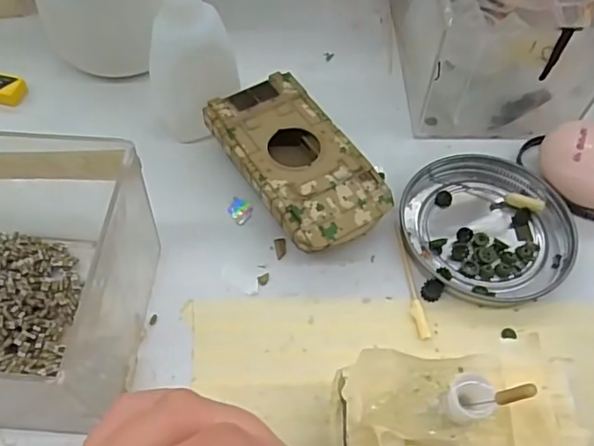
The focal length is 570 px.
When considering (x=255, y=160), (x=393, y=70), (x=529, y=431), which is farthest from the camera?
(x=393, y=70)

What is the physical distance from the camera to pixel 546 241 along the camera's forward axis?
0.27 metres

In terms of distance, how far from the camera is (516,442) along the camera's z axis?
0.19 m

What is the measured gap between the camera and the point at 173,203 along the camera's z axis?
27.7 cm

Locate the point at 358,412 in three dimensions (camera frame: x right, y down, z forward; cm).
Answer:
(2.0, 6.2, 18.6)

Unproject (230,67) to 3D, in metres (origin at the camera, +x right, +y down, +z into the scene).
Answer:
(-0.033, -0.076, 0.278)

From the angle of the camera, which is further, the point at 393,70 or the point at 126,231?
the point at 393,70

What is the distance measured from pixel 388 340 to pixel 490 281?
2.22 inches

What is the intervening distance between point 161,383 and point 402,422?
97 mm

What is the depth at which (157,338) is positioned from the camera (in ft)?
0.78

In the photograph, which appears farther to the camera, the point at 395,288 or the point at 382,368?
the point at 395,288

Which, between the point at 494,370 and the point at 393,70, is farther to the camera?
the point at 393,70

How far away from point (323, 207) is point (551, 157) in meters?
0.12

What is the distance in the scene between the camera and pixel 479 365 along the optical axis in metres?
0.20

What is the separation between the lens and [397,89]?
323mm

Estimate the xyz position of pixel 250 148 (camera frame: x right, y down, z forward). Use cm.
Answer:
(-2.2, -3.5, 26.5)

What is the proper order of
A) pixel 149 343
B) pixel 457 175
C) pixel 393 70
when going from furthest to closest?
1. pixel 393 70
2. pixel 457 175
3. pixel 149 343

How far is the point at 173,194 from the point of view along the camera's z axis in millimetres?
280

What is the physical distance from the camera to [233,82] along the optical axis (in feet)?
0.94

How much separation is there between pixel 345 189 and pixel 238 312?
7.2cm

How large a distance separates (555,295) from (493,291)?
2.8 cm

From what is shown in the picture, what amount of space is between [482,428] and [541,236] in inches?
4.54

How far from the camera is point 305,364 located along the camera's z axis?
0.764 ft
